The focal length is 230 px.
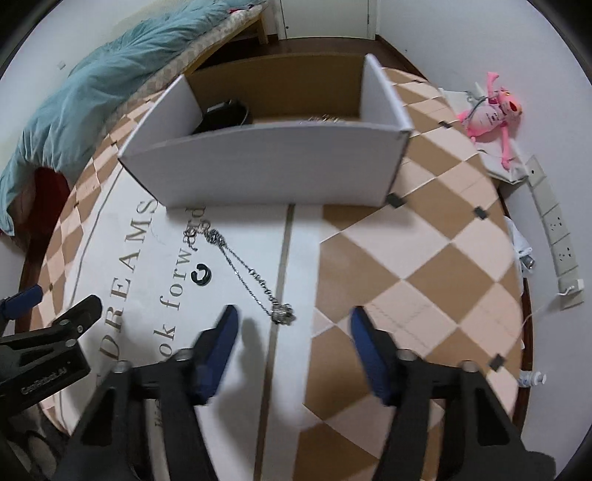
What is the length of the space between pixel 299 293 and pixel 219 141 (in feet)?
0.329

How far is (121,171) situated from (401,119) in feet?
0.992

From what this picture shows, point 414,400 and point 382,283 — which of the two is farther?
point 382,283

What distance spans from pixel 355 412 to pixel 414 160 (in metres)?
0.200

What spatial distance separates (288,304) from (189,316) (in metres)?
0.069

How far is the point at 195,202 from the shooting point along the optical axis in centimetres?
16.8

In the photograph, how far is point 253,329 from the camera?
13.3cm

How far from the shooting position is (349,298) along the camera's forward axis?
0.134m

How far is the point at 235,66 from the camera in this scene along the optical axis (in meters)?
0.154

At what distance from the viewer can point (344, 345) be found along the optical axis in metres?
0.124

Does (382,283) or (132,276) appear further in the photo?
(132,276)

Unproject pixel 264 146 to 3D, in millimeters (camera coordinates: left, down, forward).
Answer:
(16, -56, 111)

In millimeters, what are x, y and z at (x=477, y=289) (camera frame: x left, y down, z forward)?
(-132, 27, 123)

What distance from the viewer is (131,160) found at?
0.115 m

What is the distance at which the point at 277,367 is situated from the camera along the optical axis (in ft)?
0.402

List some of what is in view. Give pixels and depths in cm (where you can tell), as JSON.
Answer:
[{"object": "table", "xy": [424, 259], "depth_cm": 13.7}, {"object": "small black ring", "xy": [201, 274]}, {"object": "silver necklace", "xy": [247, 271]}, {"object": "white cardboard box", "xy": [267, 162], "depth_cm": 12.4}, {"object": "black band", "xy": [226, 115]}]

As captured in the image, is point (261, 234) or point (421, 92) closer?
point (261, 234)

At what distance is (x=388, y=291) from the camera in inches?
5.24
